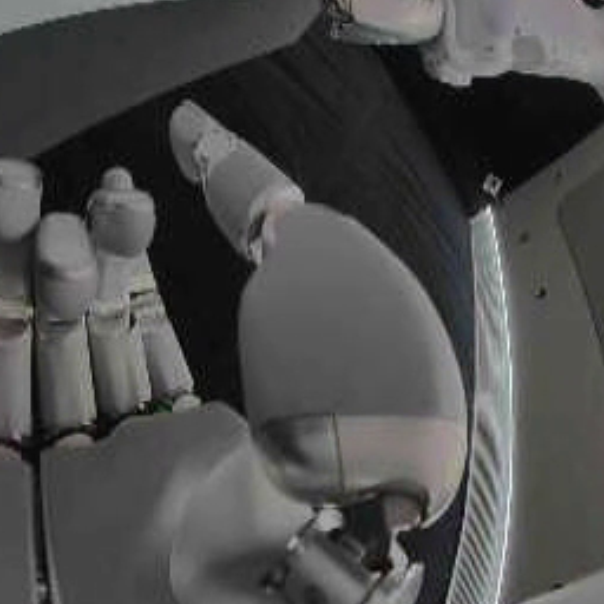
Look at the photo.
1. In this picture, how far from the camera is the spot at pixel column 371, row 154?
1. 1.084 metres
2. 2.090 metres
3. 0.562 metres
2
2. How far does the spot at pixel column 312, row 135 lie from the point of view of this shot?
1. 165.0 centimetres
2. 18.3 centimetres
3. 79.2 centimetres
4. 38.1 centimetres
1
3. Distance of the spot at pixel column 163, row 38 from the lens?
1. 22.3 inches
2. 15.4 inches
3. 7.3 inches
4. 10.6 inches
4
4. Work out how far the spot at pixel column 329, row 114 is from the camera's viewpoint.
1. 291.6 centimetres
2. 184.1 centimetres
2
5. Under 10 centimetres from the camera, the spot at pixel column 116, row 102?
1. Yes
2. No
2
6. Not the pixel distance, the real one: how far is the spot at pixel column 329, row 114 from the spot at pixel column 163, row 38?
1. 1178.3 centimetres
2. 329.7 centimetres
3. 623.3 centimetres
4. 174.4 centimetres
4
